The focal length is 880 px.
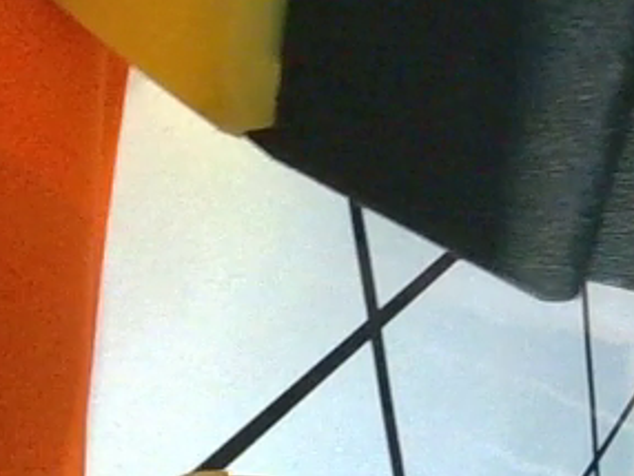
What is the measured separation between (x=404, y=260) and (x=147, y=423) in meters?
0.07

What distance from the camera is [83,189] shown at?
0.11m

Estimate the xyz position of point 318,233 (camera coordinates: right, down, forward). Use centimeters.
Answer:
(0.0, -0.1, 15.1)

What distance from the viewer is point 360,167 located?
0.08 metres

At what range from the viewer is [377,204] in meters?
0.09

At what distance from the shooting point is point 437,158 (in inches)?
3.23

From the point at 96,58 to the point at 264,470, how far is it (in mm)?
75

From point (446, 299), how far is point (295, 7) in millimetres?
122

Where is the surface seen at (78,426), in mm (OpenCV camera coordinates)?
(-31, 25, 112)

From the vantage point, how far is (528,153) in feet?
0.27

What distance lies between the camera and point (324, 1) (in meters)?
0.08

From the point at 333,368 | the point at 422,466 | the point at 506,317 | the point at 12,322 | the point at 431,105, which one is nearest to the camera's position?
the point at 431,105

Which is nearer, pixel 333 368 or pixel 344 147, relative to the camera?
pixel 344 147

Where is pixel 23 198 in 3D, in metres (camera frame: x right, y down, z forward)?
(-0.035, -0.005, 0.100)

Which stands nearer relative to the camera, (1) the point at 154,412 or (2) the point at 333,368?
(1) the point at 154,412

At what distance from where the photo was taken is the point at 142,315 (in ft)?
0.39

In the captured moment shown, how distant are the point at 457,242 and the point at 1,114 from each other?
0.173 ft

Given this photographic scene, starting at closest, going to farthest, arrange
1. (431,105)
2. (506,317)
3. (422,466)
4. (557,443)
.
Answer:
(431,105)
(422,466)
(506,317)
(557,443)

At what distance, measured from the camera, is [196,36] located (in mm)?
82

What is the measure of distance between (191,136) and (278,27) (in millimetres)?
47

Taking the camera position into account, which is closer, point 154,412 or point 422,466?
point 154,412

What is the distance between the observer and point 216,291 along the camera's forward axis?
0.13 meters
